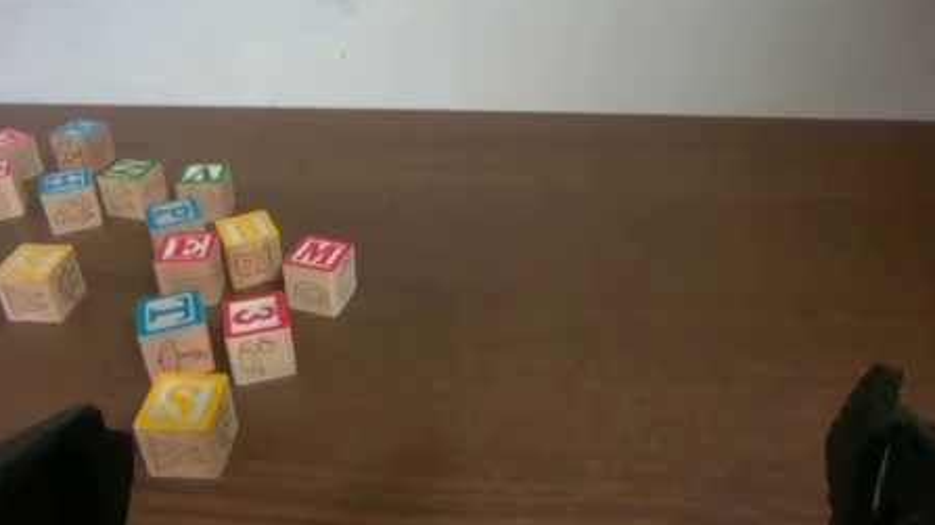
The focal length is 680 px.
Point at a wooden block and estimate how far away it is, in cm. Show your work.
Pixel: (187, 423)
Edge pixels: (186, 373), (186, 477)
Apparent size = 477 − 373 = 104 px
True size ≈ 4.3 cm
Distance from the camera = focal length × true size / apparent size = 680 × 4.3 / 104 = 28.1 cm
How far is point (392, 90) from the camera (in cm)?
62.7
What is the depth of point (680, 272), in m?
0.419
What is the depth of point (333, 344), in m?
0.357
